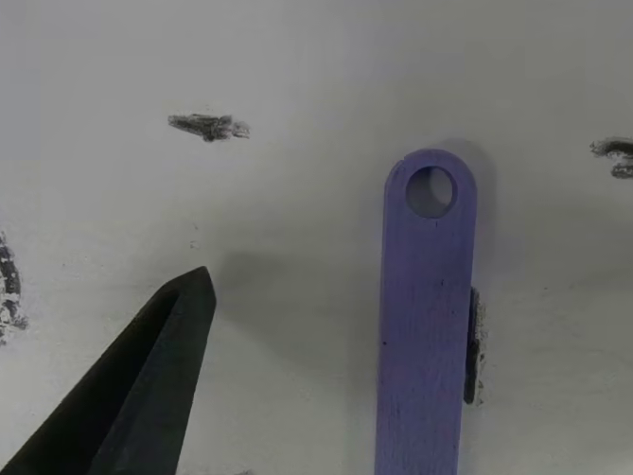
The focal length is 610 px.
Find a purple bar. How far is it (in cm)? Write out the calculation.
Pixel: (424, 357)
Edge pixels: (380, 351), (471, 354)
Span in pixels = √((471 − 380)² + (354 − 351)²) = 91 px
True span ≈ 1.9 cm
Depth = focal length × true span / span in pixels = 610 × 1.9 / 91 = 12.7 cm
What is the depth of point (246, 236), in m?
0.128
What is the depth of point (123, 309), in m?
0.131
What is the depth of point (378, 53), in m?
0.121
